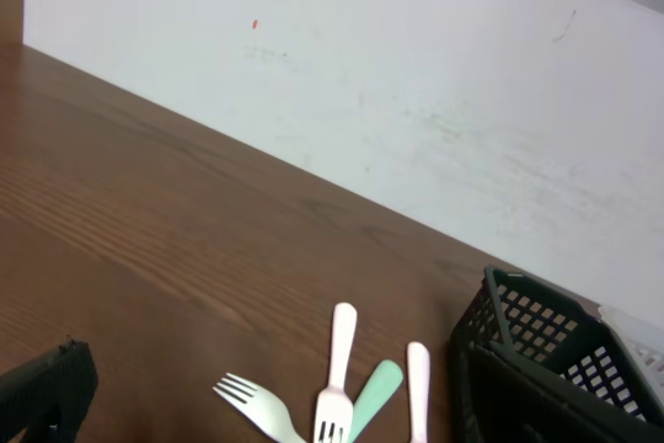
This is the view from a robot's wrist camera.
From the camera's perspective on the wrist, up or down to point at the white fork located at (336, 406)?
Down.
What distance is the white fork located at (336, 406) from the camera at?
300 millimetres.
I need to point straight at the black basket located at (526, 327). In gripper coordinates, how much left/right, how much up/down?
240 millimetres to the right; 187 millimetres down.
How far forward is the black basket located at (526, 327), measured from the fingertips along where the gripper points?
227 millimetres.
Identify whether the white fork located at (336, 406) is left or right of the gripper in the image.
Right.
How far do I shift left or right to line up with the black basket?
240 millimetres to the right.
